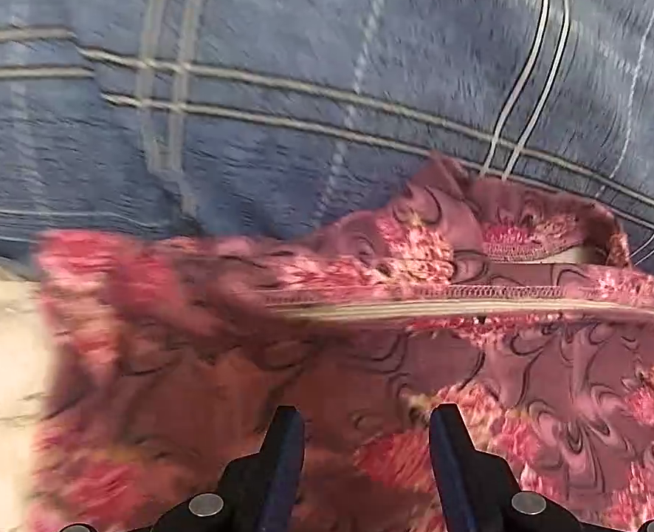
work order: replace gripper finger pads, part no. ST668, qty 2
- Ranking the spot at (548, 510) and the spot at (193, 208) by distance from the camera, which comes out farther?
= spot at (193, 208)
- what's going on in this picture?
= a gripper with two dark fingers is over a piece of pinkish floral fabric lying next to a blue plaid cloth.
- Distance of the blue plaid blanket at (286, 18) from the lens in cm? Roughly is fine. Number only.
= 14
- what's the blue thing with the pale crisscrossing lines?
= a plaid cloth
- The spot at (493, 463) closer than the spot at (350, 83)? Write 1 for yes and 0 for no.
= 1
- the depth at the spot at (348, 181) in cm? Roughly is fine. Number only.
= 19
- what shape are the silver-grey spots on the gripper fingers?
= they're round, like little discs.
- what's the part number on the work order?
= ST668
